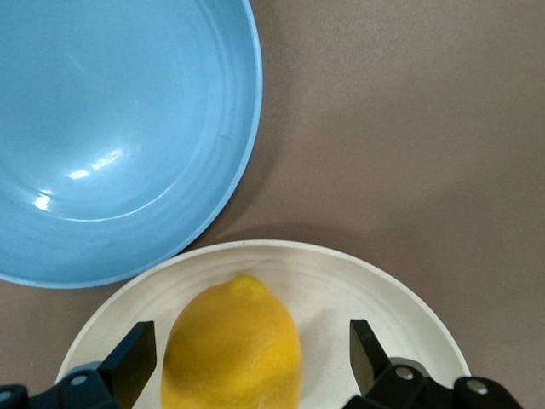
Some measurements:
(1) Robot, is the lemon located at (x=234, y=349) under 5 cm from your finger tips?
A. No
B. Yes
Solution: B.
